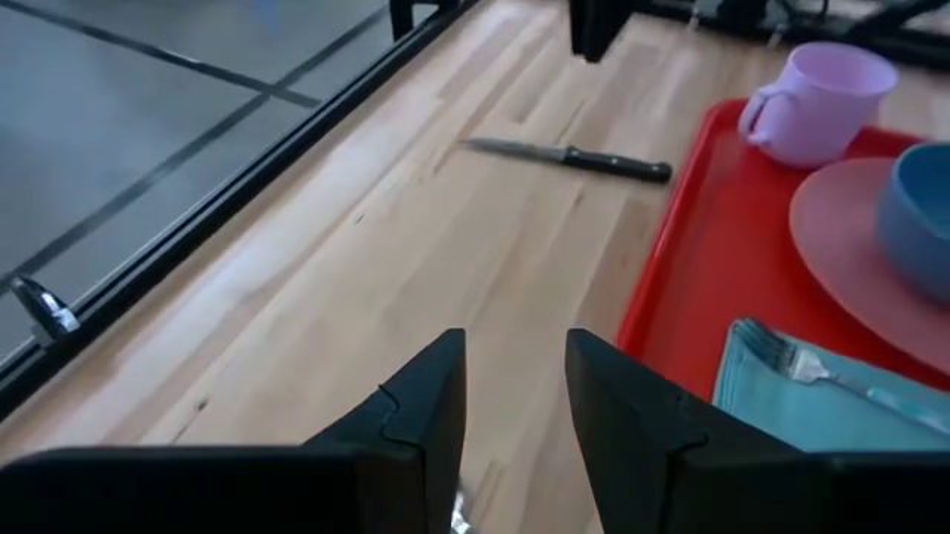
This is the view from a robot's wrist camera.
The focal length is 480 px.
Q: As the gripper's camera sees it, which way, up or down, to aim at the teal napkin at (817, 416)?
A: down
Q: the move, not forward, that aims the claw at the fork at (783, 355) (m)?
A: right 0.207 m, then down 0.118 m
Q: Which way must you shift to be aligned with the teal napkin at (817, 416): left or right?
A: right
